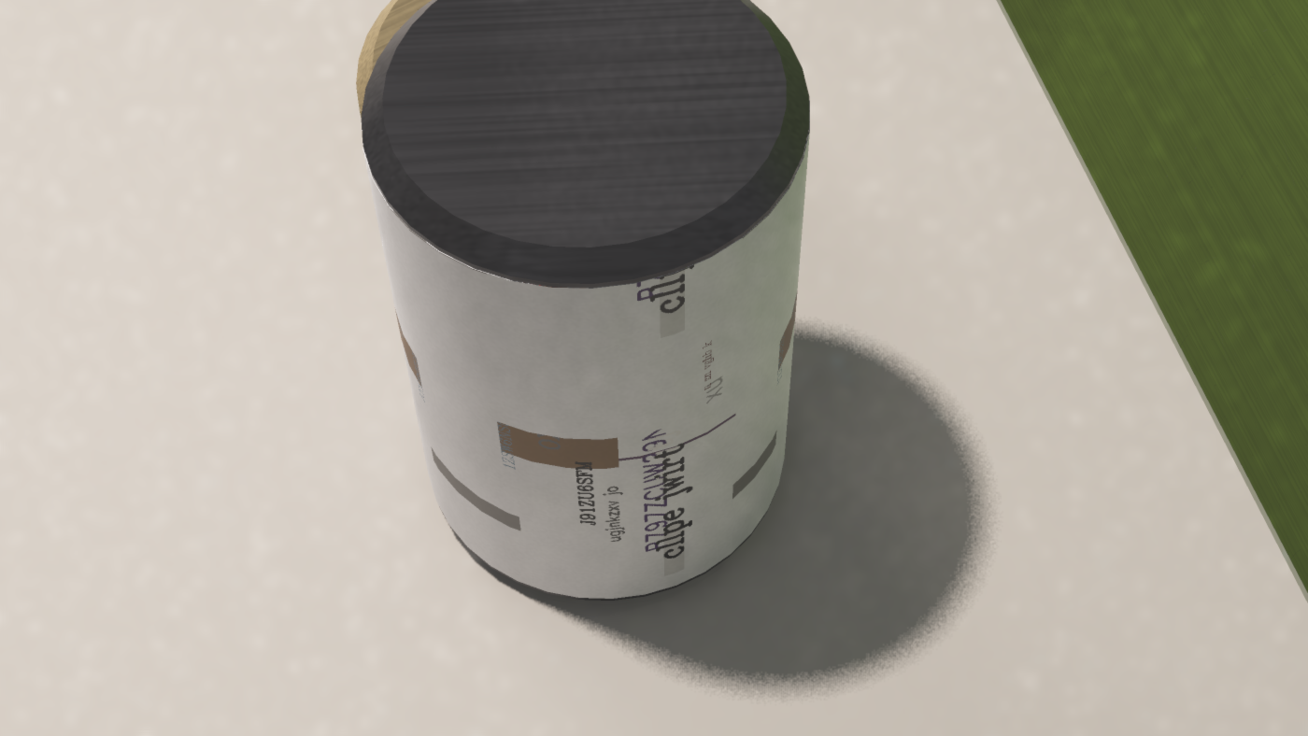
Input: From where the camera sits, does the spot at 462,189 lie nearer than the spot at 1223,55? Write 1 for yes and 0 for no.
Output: 1
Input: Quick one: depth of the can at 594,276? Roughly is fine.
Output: That's 12 inches.
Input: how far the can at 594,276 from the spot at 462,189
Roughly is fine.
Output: Roughly 1 inch.
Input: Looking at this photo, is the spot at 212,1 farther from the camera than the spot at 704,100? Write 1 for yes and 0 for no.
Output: 1
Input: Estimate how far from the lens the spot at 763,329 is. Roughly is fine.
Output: Depth: 13 inches.
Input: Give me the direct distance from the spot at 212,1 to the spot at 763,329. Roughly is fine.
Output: About 9 inches, straight-line.
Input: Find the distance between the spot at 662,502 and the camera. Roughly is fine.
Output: I'd say 14 inches.
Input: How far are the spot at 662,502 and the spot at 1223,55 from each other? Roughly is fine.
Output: I'd say 33 inches.
